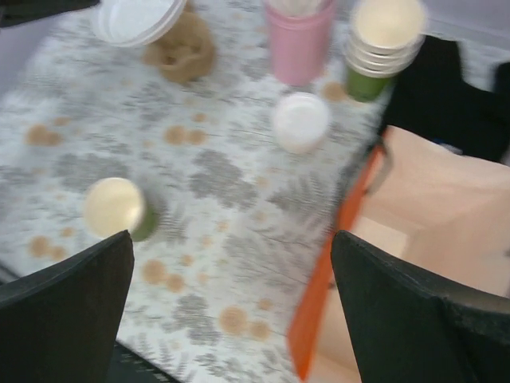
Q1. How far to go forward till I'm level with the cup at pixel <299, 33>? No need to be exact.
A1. Approx. 41 cm.

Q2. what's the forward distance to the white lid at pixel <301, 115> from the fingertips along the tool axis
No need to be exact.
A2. Approx. 36 cm.

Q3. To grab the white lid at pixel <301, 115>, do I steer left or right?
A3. Right.

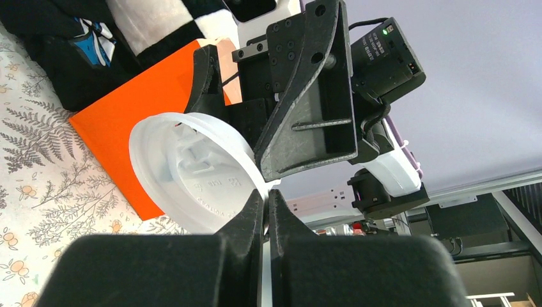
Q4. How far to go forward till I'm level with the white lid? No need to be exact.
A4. Approx. 2 cm.

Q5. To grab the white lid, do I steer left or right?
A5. Left.

